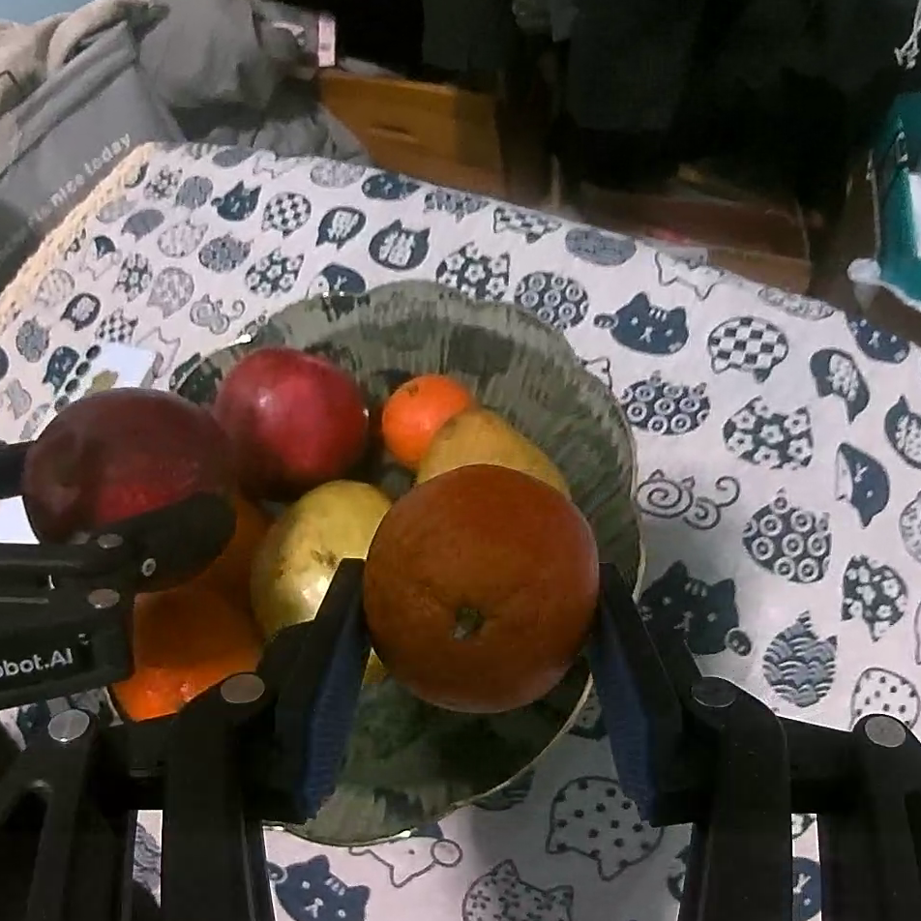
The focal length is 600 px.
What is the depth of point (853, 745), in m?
0.061
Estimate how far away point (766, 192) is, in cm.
64.0
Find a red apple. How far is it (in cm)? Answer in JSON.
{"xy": [117, 456], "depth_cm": 14.7}
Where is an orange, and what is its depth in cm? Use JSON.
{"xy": [424, 403], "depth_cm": 25.2}
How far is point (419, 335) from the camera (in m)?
0.318
